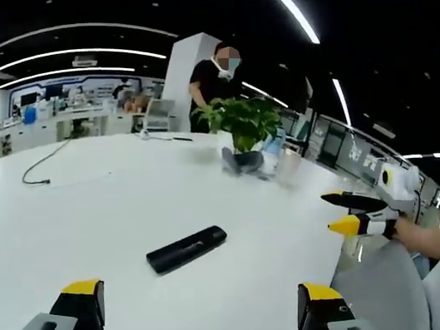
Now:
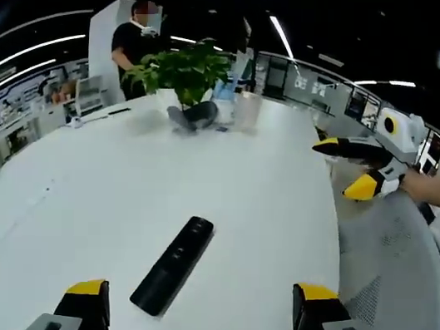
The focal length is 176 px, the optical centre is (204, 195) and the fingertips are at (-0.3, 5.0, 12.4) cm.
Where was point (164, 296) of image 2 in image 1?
[173, 263]
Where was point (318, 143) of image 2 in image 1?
[325, 193]
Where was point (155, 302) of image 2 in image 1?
[165, 265]
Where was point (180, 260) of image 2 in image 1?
[195, 246]
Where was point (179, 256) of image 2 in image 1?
[196, 246]
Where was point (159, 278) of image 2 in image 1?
[175, 251]
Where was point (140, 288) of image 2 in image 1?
[157, 252]
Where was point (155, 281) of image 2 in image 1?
[171, 252]
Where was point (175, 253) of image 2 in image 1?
[194, 244]
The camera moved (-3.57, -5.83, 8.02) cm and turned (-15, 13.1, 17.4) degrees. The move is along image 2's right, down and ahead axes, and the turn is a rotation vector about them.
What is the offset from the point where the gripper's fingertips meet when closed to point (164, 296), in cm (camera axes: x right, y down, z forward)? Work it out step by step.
Same point in image 1: (173, 263)
Lens distortion: too large to triangulate
Depth: about 17.0 cm
Right of the camera: about -4.4 cm
Down from the camera: about 11.2 cm
From the fingertips = (right, down, depth) - fingertips = (-4.4, 11.2, 17.0) - (-0.3, 5.0, 12.4) = (-4.1, 6.2, 4.6) cm
Between the fingers? no
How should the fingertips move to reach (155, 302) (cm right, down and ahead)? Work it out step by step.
Same point in image 1: (165, 265)
Lens distortion: too large to triangulate
Depth: about 16.3 cm
Right of the camera: about -5.3 cm
Down from the camera: about 11.7 cm
From the fingertips = (right, down, depth) - fingertips = (-5.3, 11.7, 16.3) - (-0.3, 5.0, 12.4) = (-5.0, 6.7, 3.9) cm
Between the fingers? no
